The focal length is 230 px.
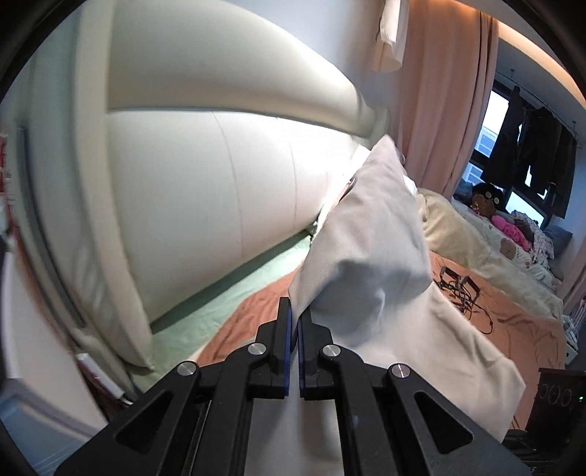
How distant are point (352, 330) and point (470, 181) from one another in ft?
8.399

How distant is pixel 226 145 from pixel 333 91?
518mm

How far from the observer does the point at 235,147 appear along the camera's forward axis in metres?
0.386

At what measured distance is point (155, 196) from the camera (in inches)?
11.29

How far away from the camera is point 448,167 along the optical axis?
1.197m

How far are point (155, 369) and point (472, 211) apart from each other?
2.116 m

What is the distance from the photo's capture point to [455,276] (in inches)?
28.68

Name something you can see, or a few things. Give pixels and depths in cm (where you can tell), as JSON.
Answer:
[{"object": "beige garment", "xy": [370, 264]}, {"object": "cream padded headboard", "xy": [205, 176], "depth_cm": 35.3}, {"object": "pale green sheet", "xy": [227, 293], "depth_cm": 50.8}]

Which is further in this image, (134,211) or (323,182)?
(323,182)

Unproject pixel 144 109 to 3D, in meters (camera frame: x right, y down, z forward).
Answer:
(-0.228, -0.214, 0.243)

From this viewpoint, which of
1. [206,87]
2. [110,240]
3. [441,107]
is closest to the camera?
[110,240]

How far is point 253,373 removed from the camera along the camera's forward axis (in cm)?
6.4

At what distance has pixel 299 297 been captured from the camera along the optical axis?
0.348 feet

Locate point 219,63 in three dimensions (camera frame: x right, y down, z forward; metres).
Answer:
(-0.129, -0.332, 0.290)

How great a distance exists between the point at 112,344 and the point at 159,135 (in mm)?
340

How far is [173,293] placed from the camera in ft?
1.253

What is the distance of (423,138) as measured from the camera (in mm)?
1226

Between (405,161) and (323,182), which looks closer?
(323,182)
